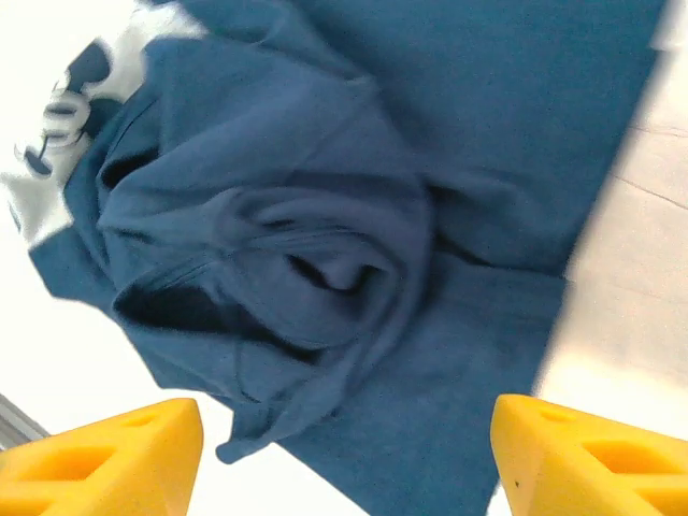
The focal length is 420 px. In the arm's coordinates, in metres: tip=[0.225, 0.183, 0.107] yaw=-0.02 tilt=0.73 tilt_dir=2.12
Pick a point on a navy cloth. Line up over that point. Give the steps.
Navy cloth: at (261, 235)
Spot straight below the gripper: (440, 371)
Error right in the picture ≈ -0.045 m
Error up in the picture ≈ 0.050 m
Picture right, in the arm's axes = (cos(yaw), sin(yaw)) = (cos(-0.02), sin(-0.02)) = (1.000, -0.020)
Picture up, in the arm's axes = (-sin(yaw), cos(yaw)) = (0.020, 1.000)
Move = error right · picture right + error up · picture up = -0.045 · (1.000, -0.020) + 0.050 · (0.020, 1.000) = (-0.044, 0.051) m
New position = tip + move = (0.225, 0.183) + (-0.044, 0.051) = (0.181, 0.234) m
Distance to move = √((-0.044)² + 0.051²) = 0.067 m
Lined up already (within 0.02 m)? 0.067 ≥ 0.02, so no
